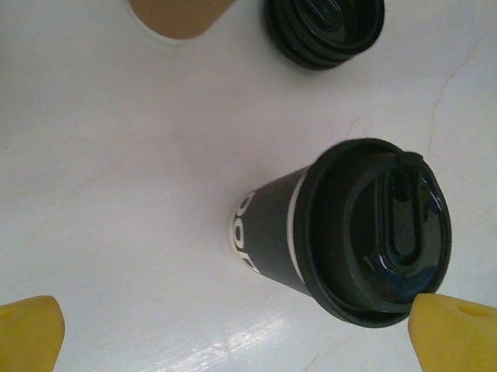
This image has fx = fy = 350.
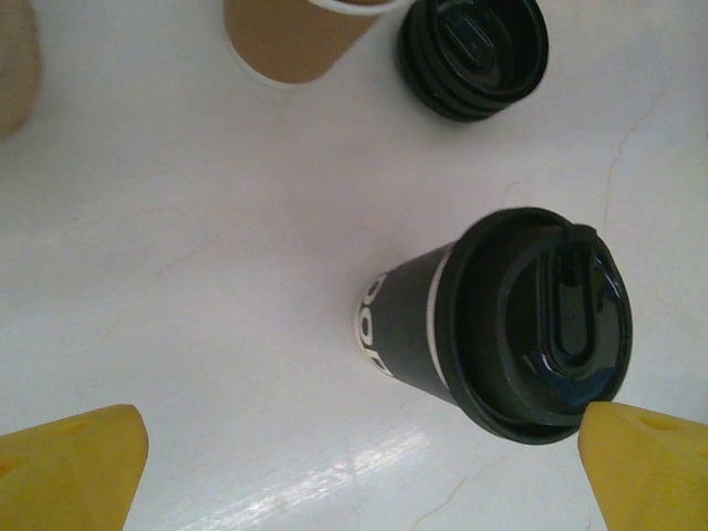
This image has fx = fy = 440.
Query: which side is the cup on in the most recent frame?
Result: Right
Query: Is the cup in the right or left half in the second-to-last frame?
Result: Right
